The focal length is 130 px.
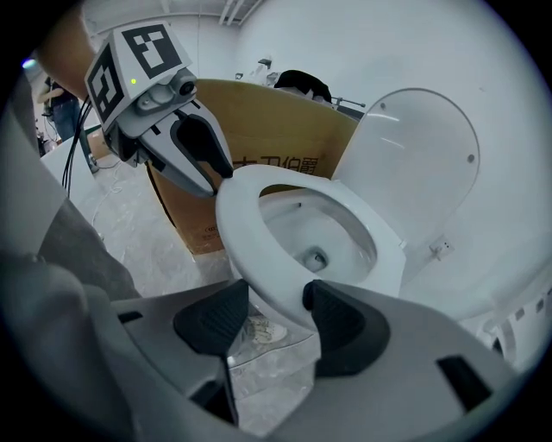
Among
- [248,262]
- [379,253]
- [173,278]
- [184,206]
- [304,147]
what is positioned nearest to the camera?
[248,262]

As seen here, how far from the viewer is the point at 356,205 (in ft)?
1.178

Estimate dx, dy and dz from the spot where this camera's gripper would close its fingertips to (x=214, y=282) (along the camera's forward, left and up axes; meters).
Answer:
(0.410, 0.286, -0.241)

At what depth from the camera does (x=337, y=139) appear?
455 millimetres

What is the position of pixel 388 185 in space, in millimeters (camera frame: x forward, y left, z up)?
(298, -307, 91)

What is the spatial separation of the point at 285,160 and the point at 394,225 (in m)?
0.401

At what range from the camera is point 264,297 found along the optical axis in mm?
93

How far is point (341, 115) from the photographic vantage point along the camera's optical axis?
1.233ft

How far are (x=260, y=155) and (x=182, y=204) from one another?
29.5 centimetres

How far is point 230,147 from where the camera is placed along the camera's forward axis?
319mm

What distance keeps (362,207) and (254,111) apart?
402 millimetres

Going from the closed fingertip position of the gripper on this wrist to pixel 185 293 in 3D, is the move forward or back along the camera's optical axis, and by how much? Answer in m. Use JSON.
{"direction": "back", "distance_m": 0.055}

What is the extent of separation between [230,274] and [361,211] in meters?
0.588

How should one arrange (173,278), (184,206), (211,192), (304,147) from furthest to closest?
(173,278)
(304,147)
(184,206)
(211,192)

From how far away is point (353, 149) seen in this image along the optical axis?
14.33 inches

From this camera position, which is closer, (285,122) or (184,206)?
(285,122)

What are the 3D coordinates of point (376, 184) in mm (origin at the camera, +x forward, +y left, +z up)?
(327, -287, 99)

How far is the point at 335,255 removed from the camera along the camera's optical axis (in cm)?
43.7

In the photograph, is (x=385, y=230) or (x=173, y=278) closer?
(x=385, y=230)

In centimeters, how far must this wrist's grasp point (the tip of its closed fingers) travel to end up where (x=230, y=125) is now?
35.0

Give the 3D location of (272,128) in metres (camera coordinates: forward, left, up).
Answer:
(0.329, 0.020, 0.255)

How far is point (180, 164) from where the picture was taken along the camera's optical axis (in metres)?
0.097

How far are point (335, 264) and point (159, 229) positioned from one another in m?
0.934

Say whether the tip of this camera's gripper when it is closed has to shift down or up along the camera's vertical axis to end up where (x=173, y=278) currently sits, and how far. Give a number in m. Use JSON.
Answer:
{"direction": "down", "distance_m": 0.231}

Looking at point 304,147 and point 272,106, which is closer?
point 272,106

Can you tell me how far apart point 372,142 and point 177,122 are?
0.455m

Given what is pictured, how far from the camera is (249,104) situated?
0.254 meters
